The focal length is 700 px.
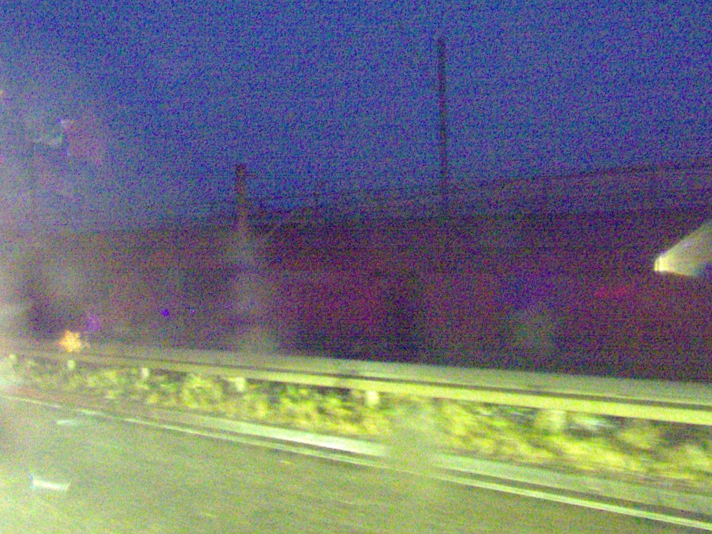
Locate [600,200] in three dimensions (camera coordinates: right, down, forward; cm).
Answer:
(816, -217, 2450)

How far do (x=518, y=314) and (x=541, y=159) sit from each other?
5.47 metres

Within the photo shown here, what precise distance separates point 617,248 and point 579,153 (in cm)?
858

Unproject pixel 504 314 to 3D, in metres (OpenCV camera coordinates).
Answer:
(5.49, 1.73, 26.67)

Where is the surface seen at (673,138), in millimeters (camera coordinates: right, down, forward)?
(9781, -3851, 22822)

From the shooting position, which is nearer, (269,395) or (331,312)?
(269,395)

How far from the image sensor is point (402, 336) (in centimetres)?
2370

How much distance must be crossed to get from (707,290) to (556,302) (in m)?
4.75

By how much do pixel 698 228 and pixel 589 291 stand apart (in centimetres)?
936

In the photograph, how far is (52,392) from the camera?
9663mm

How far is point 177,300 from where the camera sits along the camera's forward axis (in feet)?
130

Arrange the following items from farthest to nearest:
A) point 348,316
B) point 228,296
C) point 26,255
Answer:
point 228,296 > point 26,255 > point 348,316

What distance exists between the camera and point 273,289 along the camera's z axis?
34.6m

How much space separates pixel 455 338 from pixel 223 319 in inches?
562

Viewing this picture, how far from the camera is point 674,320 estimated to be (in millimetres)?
23007

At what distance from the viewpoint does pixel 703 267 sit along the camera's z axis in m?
17.2

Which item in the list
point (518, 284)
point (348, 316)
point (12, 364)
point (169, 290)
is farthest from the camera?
point (169, 290)

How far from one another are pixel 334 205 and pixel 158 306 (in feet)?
32.2

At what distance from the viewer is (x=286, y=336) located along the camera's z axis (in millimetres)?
34098

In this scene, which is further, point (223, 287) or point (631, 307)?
point (223, 287)

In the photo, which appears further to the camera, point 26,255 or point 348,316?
point 26,255

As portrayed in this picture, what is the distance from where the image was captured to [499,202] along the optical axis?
26.8m

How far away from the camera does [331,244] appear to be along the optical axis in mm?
21449
